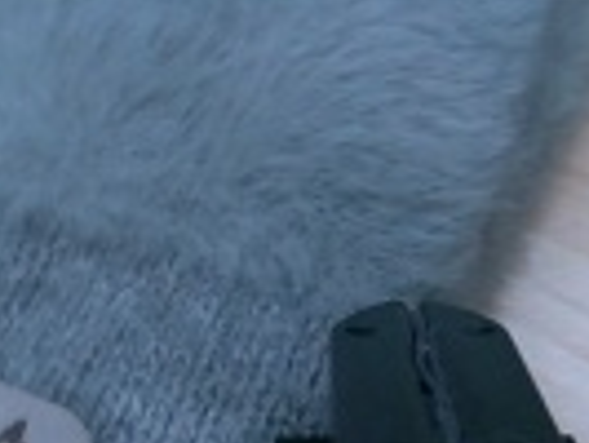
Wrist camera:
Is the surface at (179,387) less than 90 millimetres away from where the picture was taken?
no
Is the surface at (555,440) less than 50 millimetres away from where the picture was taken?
no
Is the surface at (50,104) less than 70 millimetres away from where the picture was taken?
no
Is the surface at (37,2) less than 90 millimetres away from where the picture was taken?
no
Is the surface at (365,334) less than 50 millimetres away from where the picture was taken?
no
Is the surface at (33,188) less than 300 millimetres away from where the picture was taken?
yes
